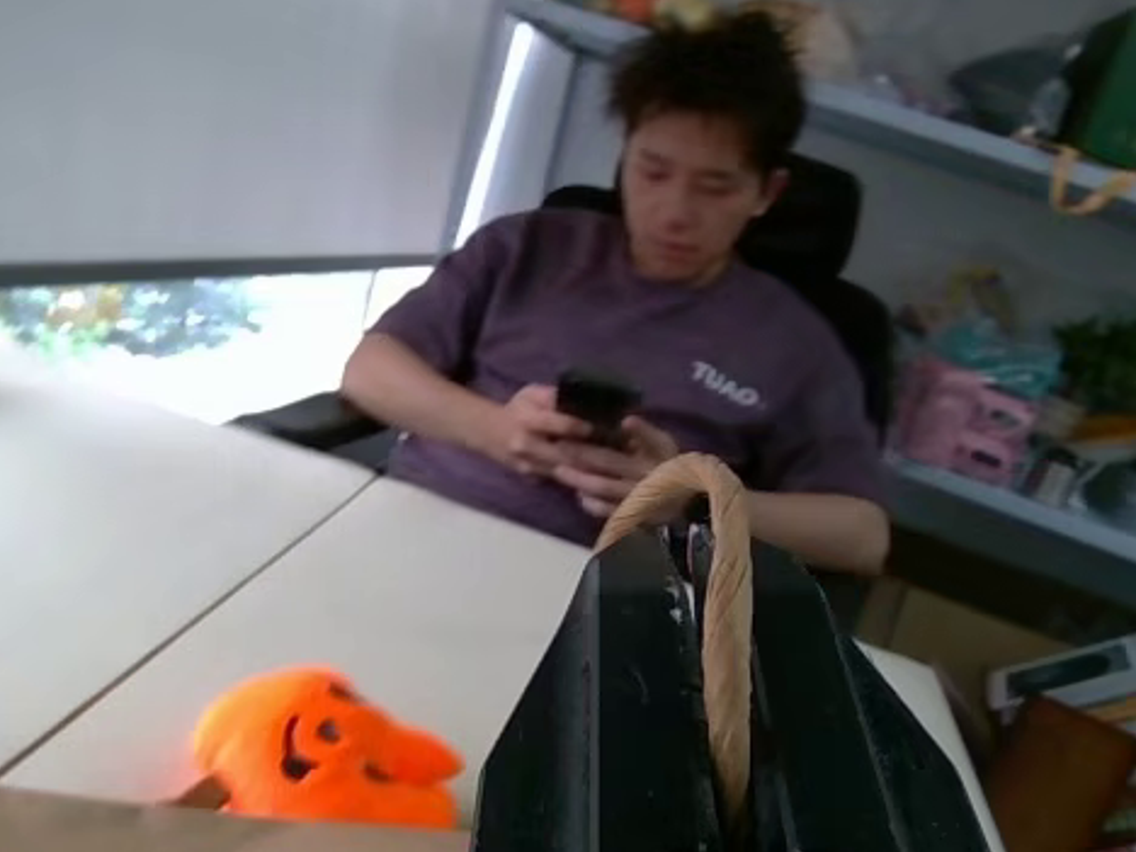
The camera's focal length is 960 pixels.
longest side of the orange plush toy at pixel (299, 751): 9.4 centimetres.
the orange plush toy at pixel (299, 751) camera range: 30.7 centimetres.
